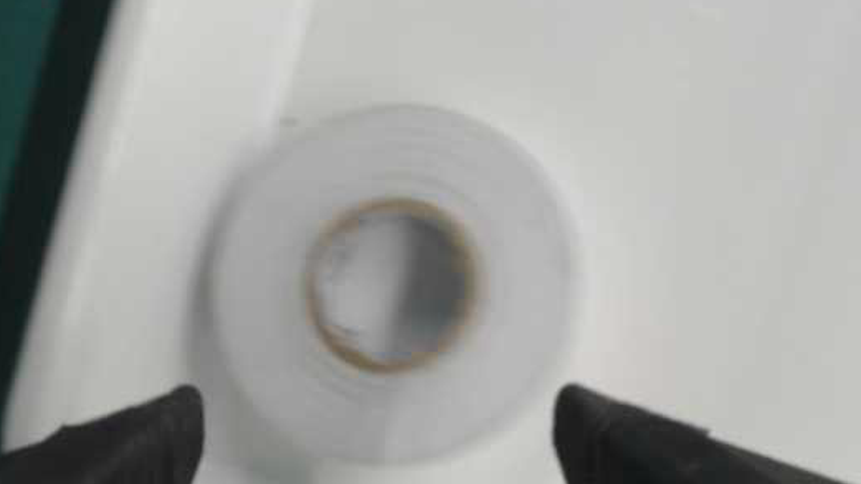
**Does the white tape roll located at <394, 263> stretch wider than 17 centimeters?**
no

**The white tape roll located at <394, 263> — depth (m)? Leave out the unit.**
0.232

